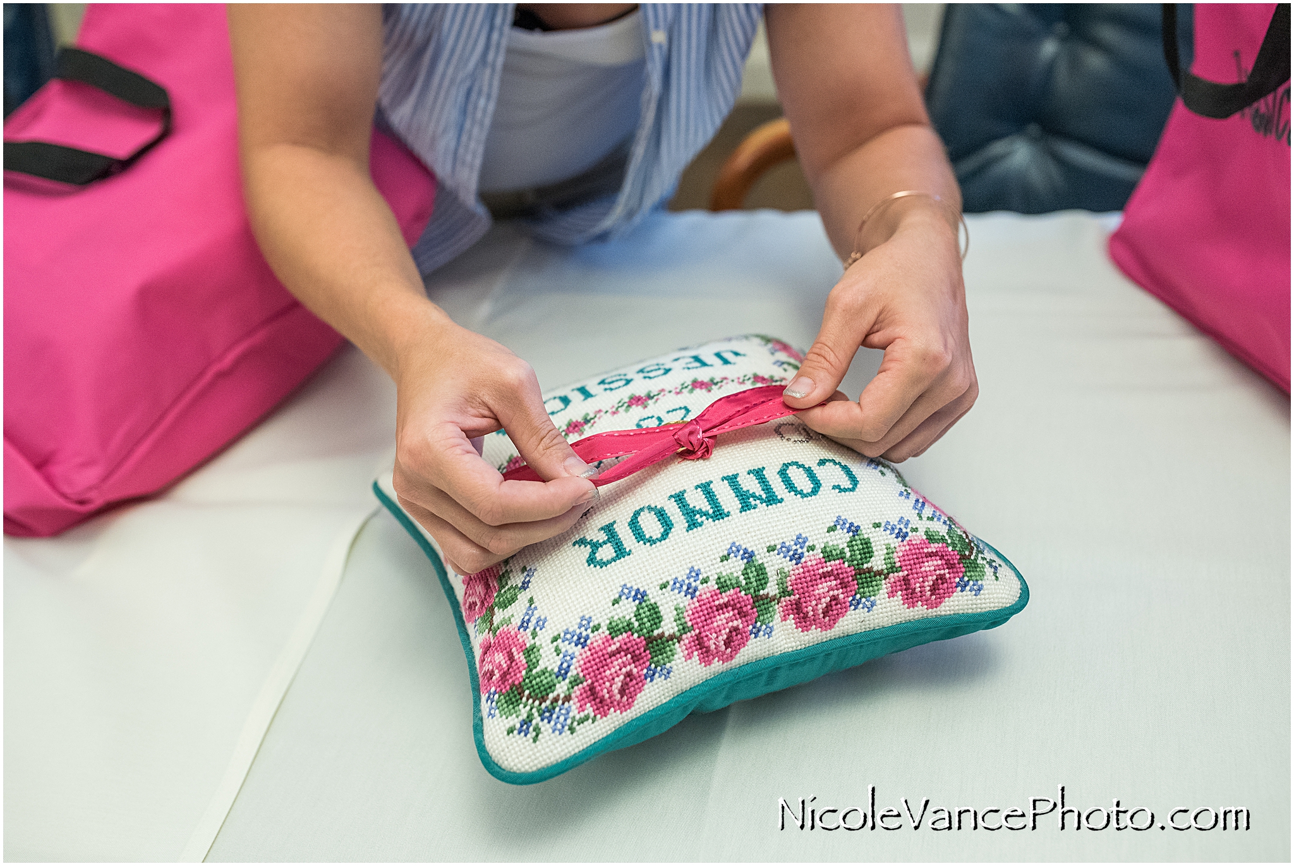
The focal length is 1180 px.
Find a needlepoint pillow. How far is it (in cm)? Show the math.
Position in the image: (700, 563)
Edge pixels: (462, 636), (928, 501)
Apparent size = sqrt((928 - 462)^2 + (636 - 501)^2) = 485 px
True size: about 22.4 cm
Depth = focal length * true size / apparent size = 1180 * 22.4 / 485 = 54.5 cm
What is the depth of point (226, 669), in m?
0.629
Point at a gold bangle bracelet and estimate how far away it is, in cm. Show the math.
Position in the image: (896, 197)
Edge pixels: (858, 227), (965, 218)
Apparent size = sqrt((965 - 858)^2 + (227 - 218)^2) = 107 px
True size: about 6.4 cm
Depth = focal length * true size / apparent size = 1180 * 6.4 / 107 = 70.6 cm
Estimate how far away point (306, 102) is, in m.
0.720
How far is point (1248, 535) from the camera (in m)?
0.656
